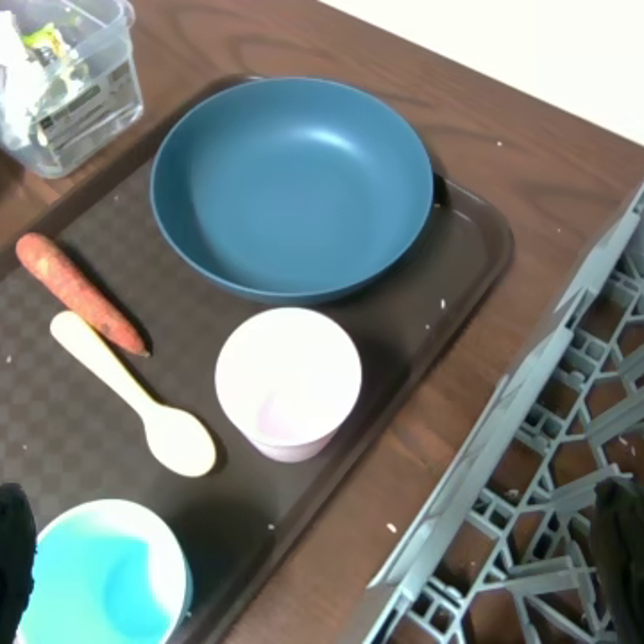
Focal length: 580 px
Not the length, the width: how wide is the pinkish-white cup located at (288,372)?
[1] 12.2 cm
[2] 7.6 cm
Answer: [2]
